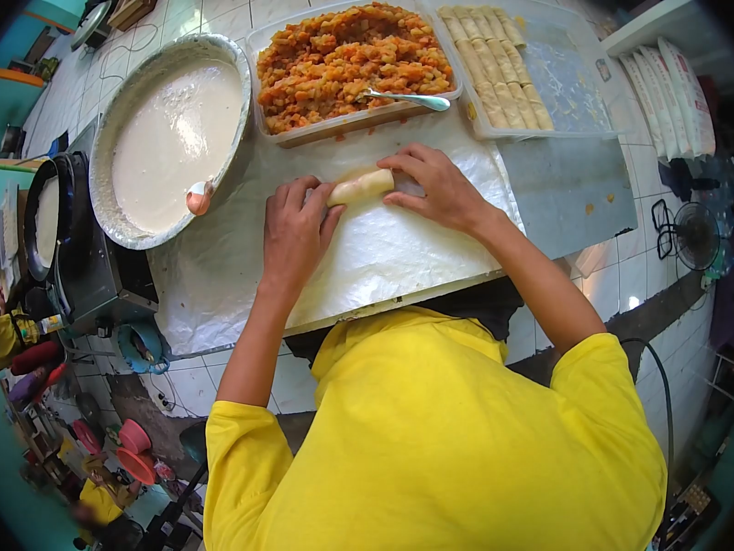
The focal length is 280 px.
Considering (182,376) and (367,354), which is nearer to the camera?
(367,354)

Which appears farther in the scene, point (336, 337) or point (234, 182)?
point (336, 337)

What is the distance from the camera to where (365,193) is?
358mm

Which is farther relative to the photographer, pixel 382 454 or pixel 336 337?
pixel 336 337

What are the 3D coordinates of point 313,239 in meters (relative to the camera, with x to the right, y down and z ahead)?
(-0.062, -0.042, 0.322)

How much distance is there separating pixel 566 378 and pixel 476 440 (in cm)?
15.8

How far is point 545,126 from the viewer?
0.326m

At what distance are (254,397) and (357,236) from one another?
0.861 feet

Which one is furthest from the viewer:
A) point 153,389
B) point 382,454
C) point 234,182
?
point 153,389

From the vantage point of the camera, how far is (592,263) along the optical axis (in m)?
0.860

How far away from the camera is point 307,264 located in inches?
12.95

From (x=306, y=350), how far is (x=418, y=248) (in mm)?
304

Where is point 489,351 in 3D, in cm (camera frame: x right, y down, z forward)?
(17.9, 11.0, 37.5)

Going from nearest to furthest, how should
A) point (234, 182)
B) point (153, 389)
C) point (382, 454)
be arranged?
1. point (382, 454)
2. point (234, 182)
3. point (153, 389)

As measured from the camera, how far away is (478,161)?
0.361m

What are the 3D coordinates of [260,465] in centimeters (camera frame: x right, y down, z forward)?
(-12.1, 21.6, 25.1)

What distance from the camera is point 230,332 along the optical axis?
0.410 metres

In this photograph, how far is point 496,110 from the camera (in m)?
0.326

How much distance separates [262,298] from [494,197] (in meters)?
0.340

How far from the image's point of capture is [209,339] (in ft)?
1.363

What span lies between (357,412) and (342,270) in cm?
19.2

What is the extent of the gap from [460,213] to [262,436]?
1.234ft

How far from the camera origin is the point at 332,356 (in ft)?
1.529
